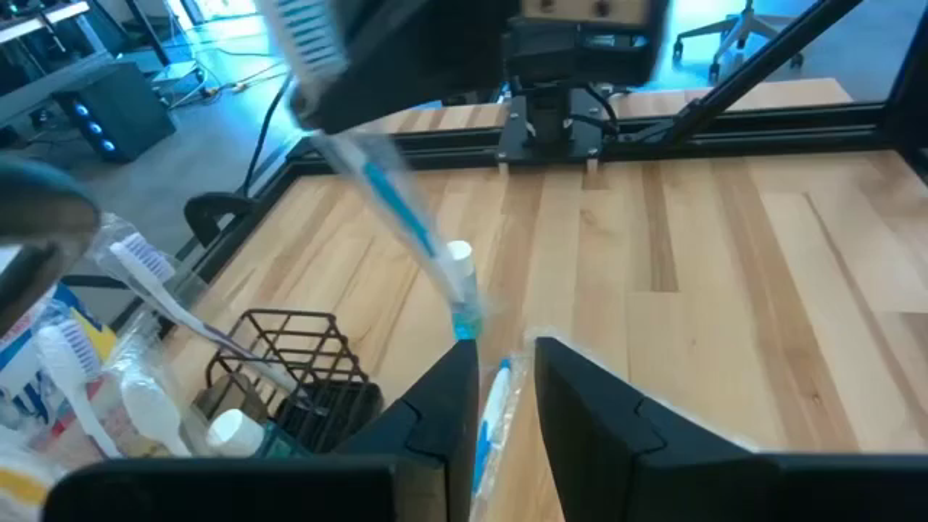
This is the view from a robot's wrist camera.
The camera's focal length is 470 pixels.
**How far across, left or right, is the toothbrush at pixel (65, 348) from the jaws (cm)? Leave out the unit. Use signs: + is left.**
18.8

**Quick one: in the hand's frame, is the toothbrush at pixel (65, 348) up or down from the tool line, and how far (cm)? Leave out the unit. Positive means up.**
-4.9

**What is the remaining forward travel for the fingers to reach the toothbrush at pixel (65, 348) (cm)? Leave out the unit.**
8.4

